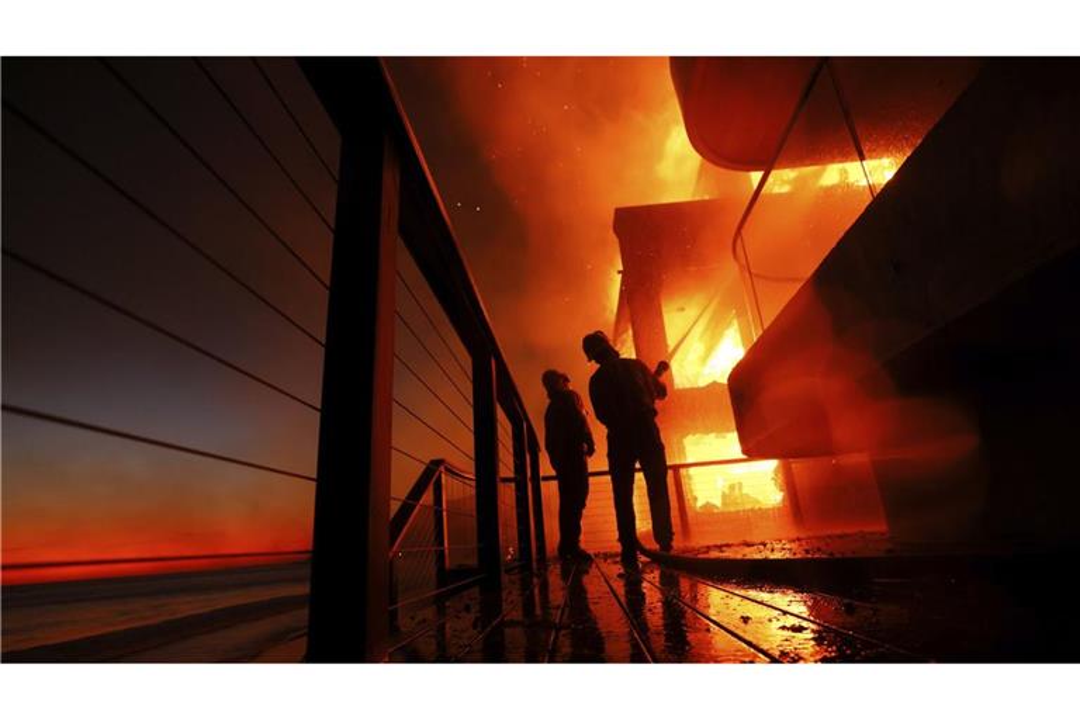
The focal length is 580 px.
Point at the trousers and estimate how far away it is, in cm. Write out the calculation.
Location: (656, 481)
Endpoints: (634, 423), (636, 549)
Span in the image = sqrt((636 - 634)**2 + (549 - 423)**2) = 126 px
Actual span ~ 95.0 cm
Distance = focal length * actual span / span in the image = 580 * 95.0 / 126 = 437.3 cm
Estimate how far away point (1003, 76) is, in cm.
169.9
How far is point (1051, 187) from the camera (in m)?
1.558
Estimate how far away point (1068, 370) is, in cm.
248.8
